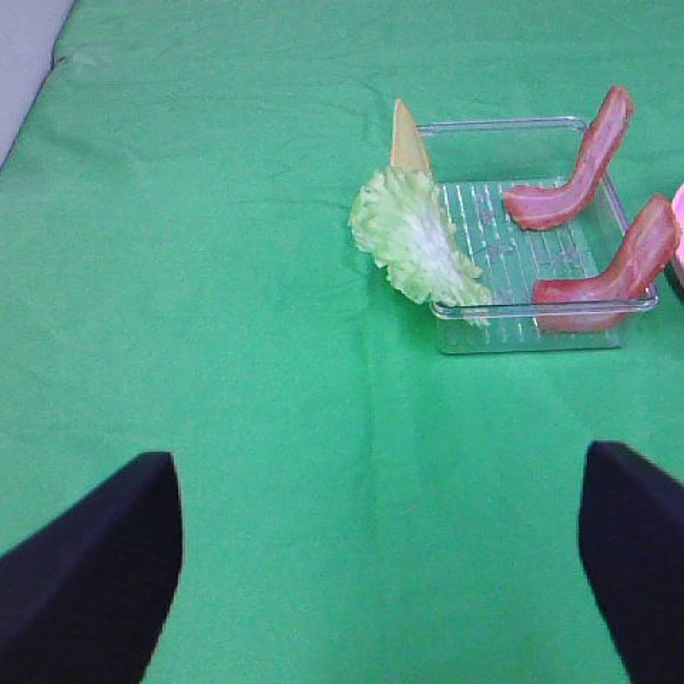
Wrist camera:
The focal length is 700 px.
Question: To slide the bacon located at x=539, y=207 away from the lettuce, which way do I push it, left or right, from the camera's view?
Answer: right

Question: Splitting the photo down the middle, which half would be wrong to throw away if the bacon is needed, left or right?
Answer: right

